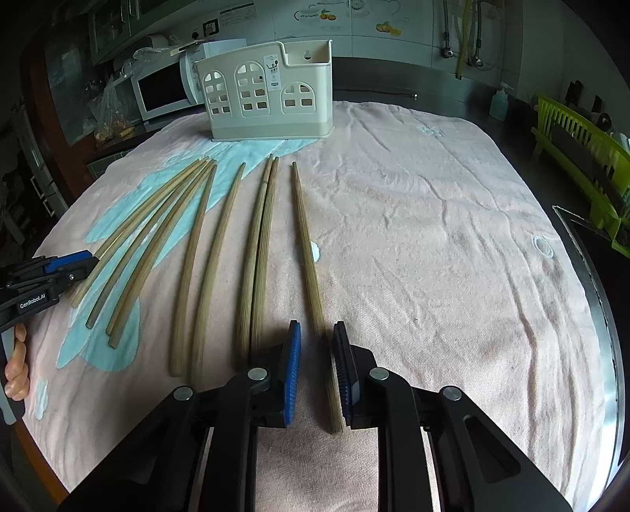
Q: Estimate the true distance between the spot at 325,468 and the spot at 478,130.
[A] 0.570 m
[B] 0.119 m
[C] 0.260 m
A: A
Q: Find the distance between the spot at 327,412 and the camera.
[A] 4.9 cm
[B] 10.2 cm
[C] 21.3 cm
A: B
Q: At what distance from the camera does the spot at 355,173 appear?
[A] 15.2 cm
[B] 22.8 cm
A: B
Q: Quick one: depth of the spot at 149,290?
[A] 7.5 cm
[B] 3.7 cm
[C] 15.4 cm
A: C
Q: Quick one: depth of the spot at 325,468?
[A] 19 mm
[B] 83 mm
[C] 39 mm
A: B
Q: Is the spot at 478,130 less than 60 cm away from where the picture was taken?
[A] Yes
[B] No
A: A
